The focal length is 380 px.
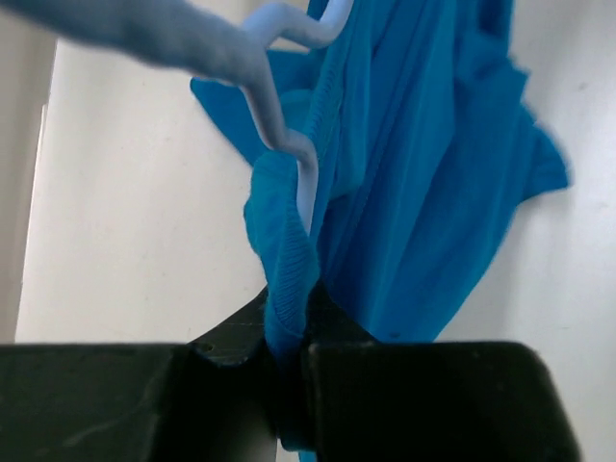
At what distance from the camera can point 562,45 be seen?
0.889ft

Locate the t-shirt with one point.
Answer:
(414, 192)

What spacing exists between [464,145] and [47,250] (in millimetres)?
493

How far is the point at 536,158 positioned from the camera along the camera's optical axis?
25.9 centimetres

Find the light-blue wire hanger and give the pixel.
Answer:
(265,106)

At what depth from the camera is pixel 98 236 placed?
17.21 inches

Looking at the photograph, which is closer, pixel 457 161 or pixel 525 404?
pixel 525 404

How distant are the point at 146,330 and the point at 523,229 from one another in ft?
1.216

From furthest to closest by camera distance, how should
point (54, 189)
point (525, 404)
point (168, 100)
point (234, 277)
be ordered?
1. point (54, 189)
2. point (168, 100)
3. point (234, 277)
4. point (525, 404)

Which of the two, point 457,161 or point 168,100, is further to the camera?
point 168,100

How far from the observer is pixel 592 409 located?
0.253m

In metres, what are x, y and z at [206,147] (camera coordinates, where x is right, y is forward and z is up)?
(-0.107, 0.386, 0.091)

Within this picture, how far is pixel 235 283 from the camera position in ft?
1.193

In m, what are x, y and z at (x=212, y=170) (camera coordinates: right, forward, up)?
(-0.100, 0.382, 0.067)

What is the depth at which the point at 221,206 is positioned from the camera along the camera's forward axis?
0.375 m

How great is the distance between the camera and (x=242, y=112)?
0.368 meters

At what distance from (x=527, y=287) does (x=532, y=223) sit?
4.6 centimetres

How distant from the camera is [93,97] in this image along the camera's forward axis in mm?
456

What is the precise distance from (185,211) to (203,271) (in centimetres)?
6.7
